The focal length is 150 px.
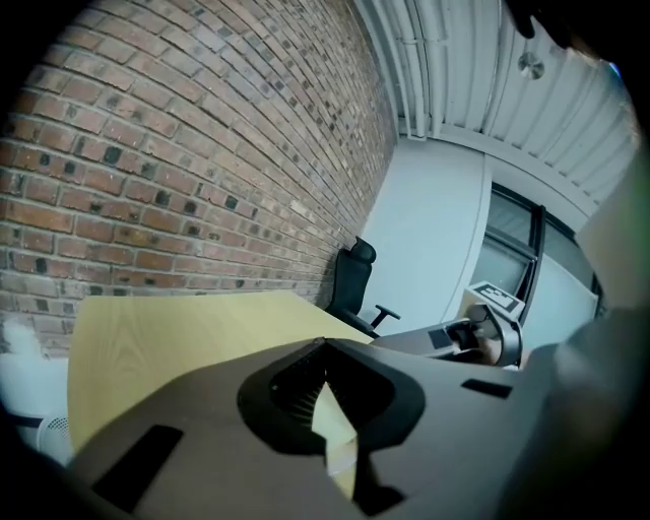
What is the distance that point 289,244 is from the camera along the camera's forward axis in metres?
0.776

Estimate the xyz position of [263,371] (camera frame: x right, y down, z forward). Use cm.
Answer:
(-2.9, 5.3, 6.1)

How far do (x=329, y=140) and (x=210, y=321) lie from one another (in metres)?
0.917

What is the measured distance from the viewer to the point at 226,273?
540 mm

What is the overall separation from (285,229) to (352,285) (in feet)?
2.520

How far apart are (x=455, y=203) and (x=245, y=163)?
1790mm

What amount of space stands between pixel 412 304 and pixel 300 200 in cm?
130.9

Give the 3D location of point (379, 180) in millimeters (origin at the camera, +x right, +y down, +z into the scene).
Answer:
(582, -854, 1459)

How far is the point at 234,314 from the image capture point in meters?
0.312

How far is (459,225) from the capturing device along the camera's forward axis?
3.874 feet

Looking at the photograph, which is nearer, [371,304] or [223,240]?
[223,240]

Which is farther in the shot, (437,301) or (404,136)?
(404,136)

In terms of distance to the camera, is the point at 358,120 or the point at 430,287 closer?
the point at 358,120

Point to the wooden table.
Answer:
(163, 330)

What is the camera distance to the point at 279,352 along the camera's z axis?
3.25 inches

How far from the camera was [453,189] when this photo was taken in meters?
1.233

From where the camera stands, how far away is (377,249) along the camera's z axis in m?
1.510

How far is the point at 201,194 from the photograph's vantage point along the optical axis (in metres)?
0.365
